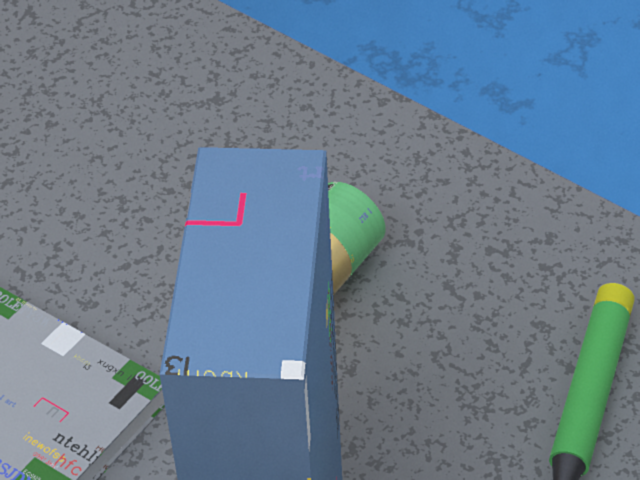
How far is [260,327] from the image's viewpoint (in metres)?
0.469

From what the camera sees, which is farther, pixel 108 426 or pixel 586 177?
pixel 586 177

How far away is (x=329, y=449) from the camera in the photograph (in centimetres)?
56.6

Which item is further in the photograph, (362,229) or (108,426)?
(362,229)

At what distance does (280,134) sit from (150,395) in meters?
0.163

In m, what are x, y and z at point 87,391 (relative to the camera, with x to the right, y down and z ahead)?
(-0.090, 0.058, 0.666)

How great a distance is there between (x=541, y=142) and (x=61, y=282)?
3.655ft

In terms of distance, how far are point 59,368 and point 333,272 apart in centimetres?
11.4

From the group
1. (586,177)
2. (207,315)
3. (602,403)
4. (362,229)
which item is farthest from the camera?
(586,177)

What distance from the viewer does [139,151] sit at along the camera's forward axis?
0.772 metres

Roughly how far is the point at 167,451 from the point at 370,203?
0.132m

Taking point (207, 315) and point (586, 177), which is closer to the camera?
point (207, 315)

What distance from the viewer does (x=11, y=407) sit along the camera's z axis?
0.662 meters

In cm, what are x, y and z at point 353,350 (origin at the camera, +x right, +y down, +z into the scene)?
(1.3, 4.4, 69.0)

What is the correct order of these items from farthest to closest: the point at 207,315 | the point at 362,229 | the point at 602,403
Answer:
the point at 362,229 → the point at 602,403 → the point at 207,315

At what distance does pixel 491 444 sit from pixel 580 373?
0.144 feet

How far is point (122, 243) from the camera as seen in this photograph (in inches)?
28.93

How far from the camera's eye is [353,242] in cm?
69.6

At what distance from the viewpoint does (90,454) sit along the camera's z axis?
646 millimetres

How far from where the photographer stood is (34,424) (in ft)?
2.153

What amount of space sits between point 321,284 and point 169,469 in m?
0.172

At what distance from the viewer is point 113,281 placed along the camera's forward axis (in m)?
0.720

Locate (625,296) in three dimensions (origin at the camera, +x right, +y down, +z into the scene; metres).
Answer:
(0.121, 0.022, 0.686)
